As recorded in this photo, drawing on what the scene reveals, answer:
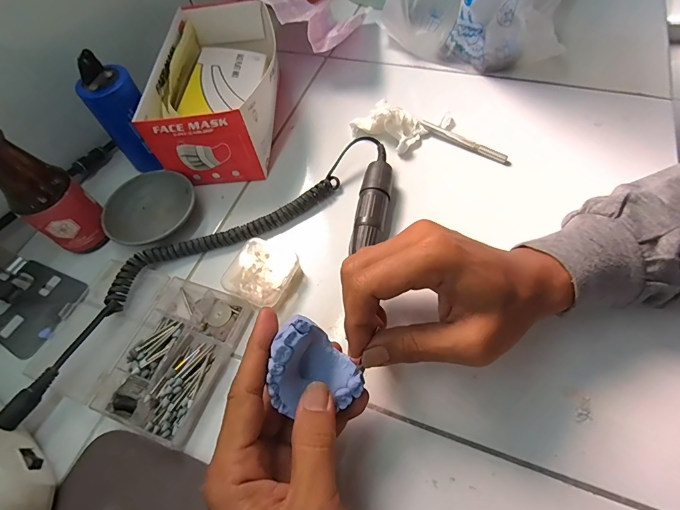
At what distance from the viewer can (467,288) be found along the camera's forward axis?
219 mm

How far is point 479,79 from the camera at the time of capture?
45.4 centimetres

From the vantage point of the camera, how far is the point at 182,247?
358 millimetres

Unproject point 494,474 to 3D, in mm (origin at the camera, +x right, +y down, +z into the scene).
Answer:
(103, 146, 254)

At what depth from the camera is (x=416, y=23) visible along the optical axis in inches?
18.56

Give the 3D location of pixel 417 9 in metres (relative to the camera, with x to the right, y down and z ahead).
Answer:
(0.093, -0.296, 0.461)

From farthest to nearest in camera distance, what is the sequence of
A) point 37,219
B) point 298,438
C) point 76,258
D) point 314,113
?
point 314,113
point 76,258
point 37,219
point 298,438

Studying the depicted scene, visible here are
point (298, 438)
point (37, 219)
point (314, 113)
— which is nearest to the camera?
point (298, 438)

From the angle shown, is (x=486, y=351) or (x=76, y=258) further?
(x=76, y=258)

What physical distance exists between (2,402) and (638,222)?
0.49 meters

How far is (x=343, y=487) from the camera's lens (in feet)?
0.83

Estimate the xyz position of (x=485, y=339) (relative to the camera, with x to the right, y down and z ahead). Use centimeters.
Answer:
(8.4, 4.9, 22.0)

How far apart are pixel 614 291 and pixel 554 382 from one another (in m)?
0.08

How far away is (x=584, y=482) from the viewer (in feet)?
0.81

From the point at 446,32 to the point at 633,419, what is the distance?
44.0cm

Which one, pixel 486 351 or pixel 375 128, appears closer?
pixel 486 351

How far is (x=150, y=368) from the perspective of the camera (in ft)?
0.99

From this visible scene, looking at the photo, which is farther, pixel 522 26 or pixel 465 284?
pixel 522 26

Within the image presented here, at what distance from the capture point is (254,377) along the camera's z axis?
0.720 feet

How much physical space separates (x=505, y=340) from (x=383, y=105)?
0.29m

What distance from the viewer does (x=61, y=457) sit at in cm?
28.2

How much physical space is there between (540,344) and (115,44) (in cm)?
68.1

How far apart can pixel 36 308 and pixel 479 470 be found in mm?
400
